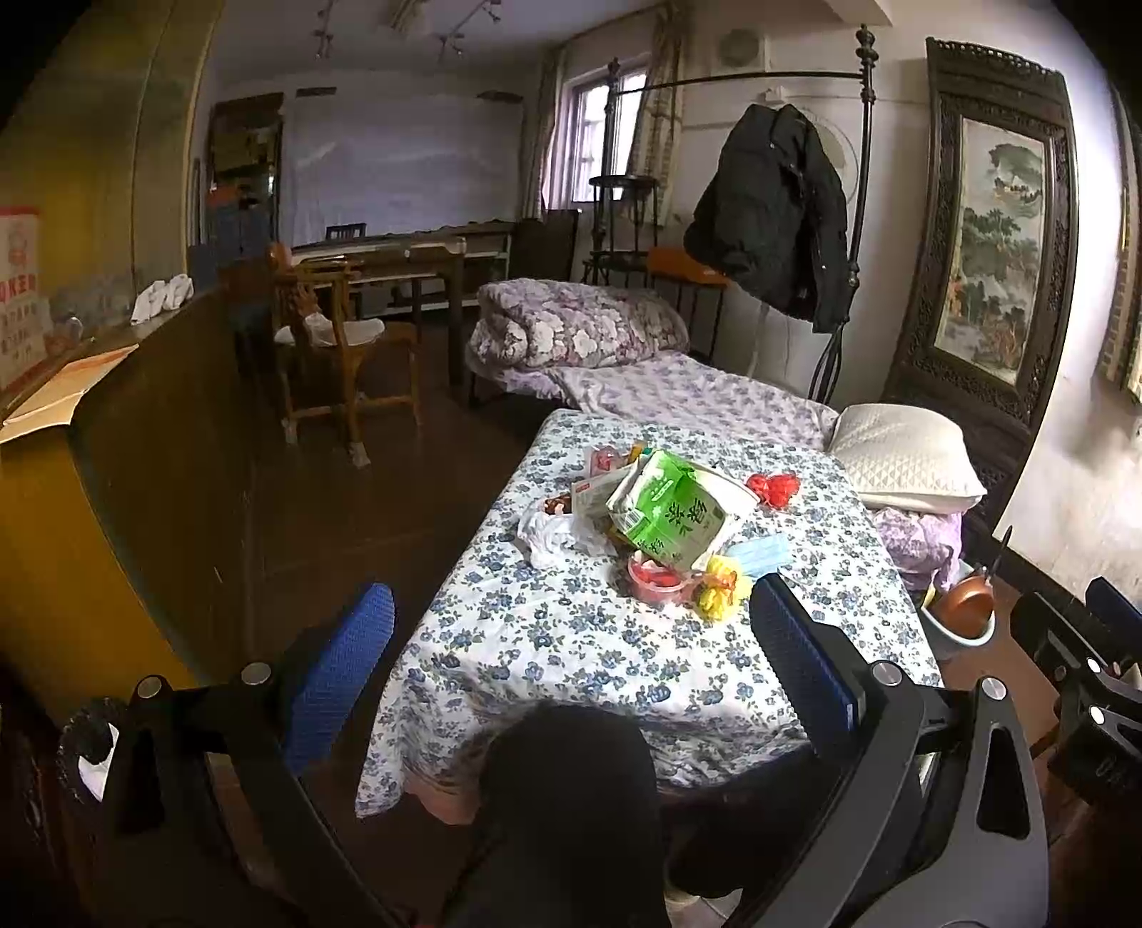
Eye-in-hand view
How much jaw opening does the green packet require?
[A] 4.3 cm
[B] 8.8 cm
B
Tell me the distance from the viewpoint to the blue-flowered cloth.
[A] 32.9 cm
[B] 67.1 cm
[C] 16.1 cm
A
